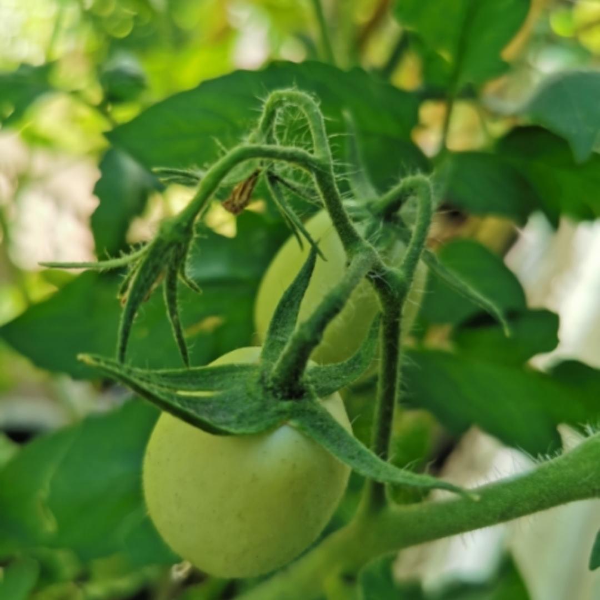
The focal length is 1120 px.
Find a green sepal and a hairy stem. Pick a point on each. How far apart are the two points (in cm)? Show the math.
Green sepal: pixel (203, 403), depth ≈ 16.1 cm
Hairy stem: pixel (319, 154), depth ≈ 16.0 cm
Gap across the image ≈ 3.9 cm
Depth gap = 16.1 - 16.0 = 0.1 cm
Straight-line distance = √(gap across the image² + depth gap²) = √(3.9² + 0.1²) = 3.9 cm
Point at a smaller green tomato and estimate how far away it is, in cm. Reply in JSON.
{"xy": [240, 491], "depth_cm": 16.7}
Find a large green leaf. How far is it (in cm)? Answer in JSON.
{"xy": [241, 102], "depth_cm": 22.6}
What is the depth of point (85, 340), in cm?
24.9
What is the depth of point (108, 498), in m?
0.267
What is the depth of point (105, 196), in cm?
28.1
